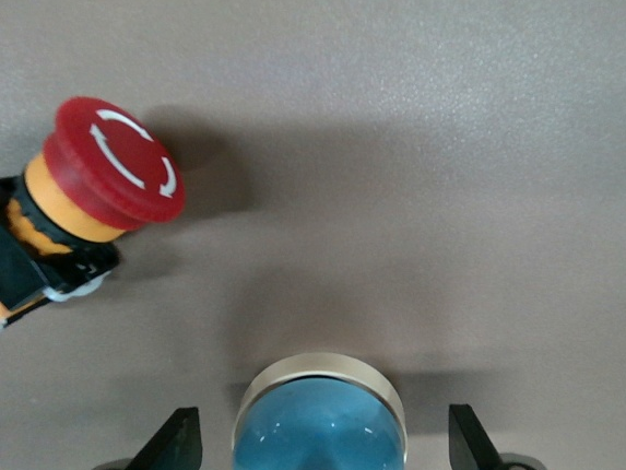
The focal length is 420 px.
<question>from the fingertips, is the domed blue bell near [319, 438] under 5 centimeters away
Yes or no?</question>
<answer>Yes.</answer>
